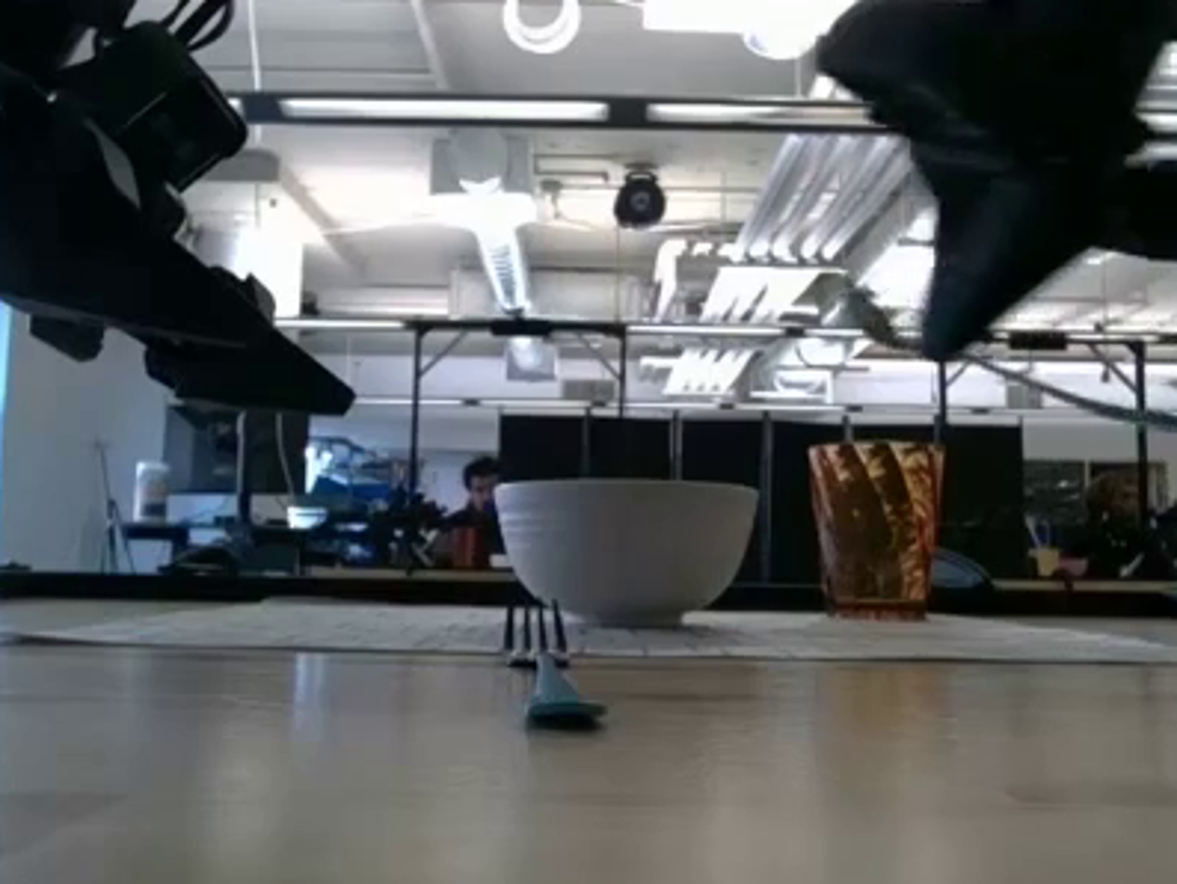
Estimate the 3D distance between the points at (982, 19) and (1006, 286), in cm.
10.1
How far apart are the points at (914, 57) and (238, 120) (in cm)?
24.7
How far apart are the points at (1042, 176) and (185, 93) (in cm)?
30.2
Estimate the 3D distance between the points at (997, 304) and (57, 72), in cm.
37.4
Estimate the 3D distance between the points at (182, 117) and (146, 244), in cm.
9.0
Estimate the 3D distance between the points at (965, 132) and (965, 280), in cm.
5.3
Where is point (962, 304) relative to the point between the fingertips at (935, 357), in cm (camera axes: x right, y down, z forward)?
0.4, -1.8, -1.7
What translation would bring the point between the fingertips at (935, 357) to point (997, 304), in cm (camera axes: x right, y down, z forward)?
1.8, -1.8, -1.6
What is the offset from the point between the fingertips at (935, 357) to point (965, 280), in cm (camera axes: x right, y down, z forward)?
0.4, -2.7, -1.8
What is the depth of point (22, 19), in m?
0.357
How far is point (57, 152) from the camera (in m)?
0.279
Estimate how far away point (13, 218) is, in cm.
27.6
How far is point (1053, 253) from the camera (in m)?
0.354
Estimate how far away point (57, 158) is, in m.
0.280
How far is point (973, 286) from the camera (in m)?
0.357
